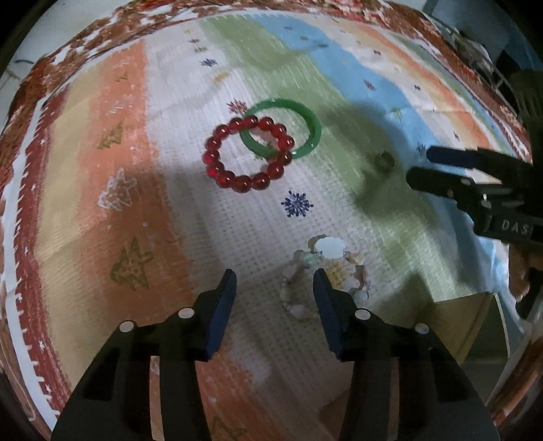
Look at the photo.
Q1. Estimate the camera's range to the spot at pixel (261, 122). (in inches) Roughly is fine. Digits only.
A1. 6

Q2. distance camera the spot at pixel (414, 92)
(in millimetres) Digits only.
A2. 248

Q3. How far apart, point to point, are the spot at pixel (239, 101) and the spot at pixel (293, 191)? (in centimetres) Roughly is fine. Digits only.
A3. 11

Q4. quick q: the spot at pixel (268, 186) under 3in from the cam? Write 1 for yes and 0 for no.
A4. 0

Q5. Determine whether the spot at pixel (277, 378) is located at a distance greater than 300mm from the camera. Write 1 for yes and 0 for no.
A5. 0

